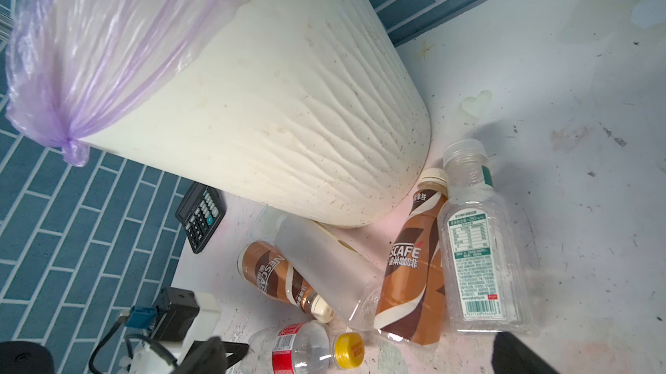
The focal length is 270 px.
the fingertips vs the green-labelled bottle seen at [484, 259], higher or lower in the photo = lower
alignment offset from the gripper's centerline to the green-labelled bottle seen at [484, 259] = 10 cm to the right, 5 cm down
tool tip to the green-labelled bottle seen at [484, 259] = 15 cm
